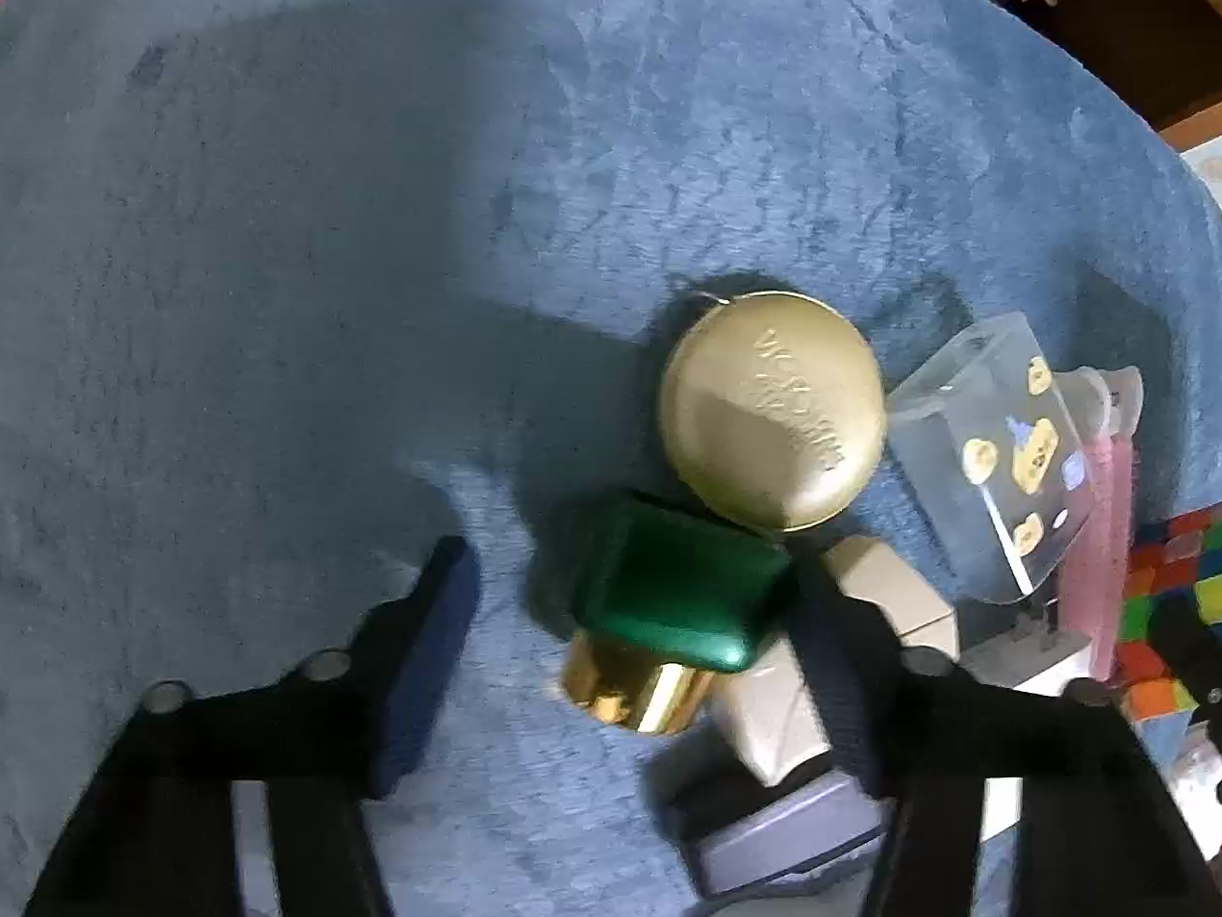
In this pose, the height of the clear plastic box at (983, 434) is 1.1 inches.
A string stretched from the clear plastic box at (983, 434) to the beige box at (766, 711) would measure 3.1 inches.
